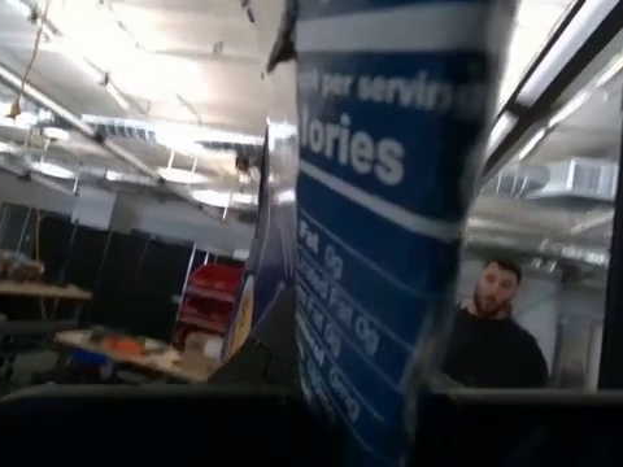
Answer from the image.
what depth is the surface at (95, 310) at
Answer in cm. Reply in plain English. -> The surface at (95, 310) is at a depth of 440.1cm.
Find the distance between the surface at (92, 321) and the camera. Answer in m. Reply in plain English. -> The surface at (92, 321) sits 4.330m from the camera.
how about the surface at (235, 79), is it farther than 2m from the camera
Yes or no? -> Yes.
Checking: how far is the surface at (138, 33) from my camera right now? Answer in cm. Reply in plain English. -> Relative to the camera, the surface at (138, 33) sits at a depth of 307.1cm.
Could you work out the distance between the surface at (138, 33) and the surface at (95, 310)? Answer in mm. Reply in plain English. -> The distance of the surface at (138, 33) from the surface at (95, 310) is about 2920mm.
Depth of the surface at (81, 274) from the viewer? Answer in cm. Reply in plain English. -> Measured from the camera, the surface at (81, 274) is 458.3cm away.
